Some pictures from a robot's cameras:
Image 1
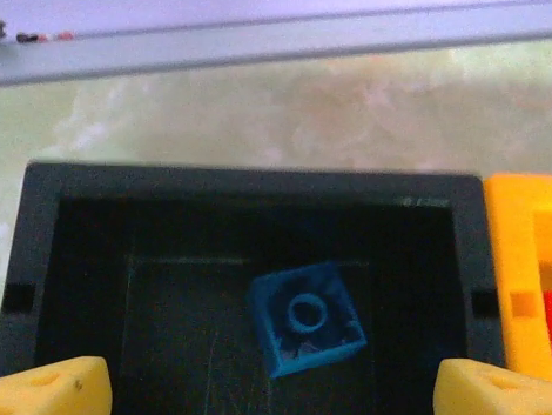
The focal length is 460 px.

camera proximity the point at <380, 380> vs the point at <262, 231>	The point at <262, 231>.
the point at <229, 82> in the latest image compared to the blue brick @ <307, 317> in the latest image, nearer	The blue brick @ <307, 317> in the latest image.
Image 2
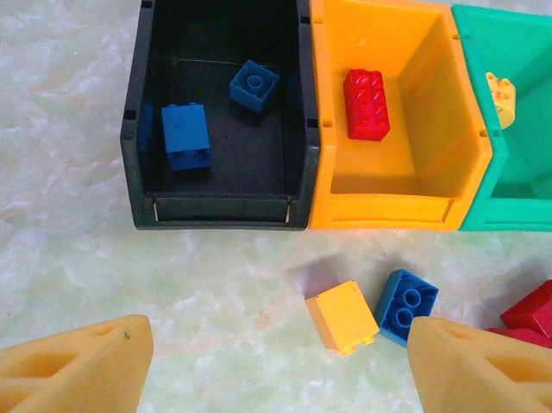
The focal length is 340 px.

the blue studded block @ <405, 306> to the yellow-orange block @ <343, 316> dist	5 cm.
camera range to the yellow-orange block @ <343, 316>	23 cm.
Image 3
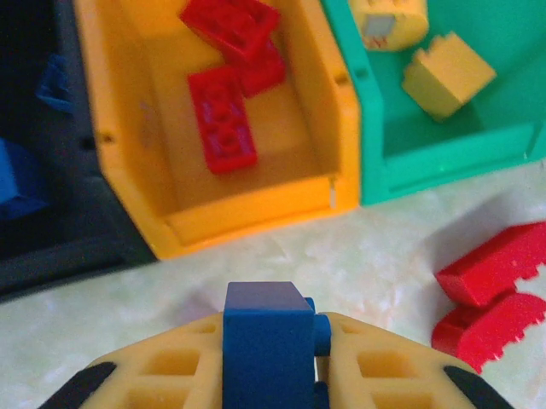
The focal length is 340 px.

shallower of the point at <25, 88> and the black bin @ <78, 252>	The black bin @ <78, 252>.
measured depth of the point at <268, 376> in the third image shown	7 cm.
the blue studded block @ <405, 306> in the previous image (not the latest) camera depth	25 cm.
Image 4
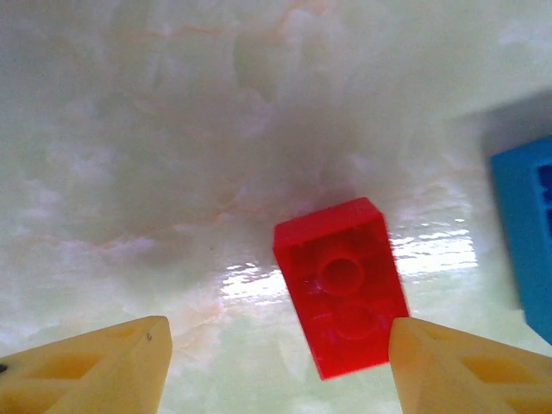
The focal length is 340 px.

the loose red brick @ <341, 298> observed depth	10 cm.
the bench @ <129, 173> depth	11 cm.
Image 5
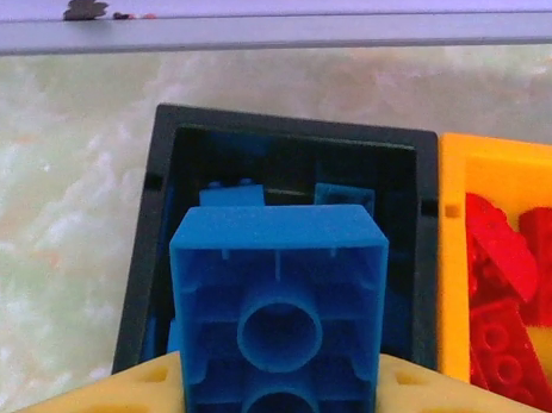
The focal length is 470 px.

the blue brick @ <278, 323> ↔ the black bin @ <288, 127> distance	13 cm.
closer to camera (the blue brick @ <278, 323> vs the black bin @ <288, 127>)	The blue brick.
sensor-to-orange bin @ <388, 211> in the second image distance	25 cm.
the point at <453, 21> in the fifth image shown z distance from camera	32 cm.
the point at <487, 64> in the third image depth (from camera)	21 cm.
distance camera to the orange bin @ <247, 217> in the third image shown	19 cm.
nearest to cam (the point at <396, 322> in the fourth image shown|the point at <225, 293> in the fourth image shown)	The point at <396, 322> in the fourth image shown.
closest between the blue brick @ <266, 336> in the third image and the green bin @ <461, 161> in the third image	The blue brick.
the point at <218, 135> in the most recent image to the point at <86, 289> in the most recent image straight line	12 cm.
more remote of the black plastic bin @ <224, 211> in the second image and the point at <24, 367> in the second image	The black plastic bin @ <224, 211> in the second image.
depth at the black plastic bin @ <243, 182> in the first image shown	12 cm.
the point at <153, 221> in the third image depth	17 cm.
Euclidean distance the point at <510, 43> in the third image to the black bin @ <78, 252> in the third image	28 cm.
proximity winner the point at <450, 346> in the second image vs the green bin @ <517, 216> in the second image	The point at <450, 346> in the second image.
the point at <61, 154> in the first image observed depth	20 cm.
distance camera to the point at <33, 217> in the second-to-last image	12 cm.
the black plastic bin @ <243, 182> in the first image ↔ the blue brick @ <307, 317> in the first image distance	7 cm.
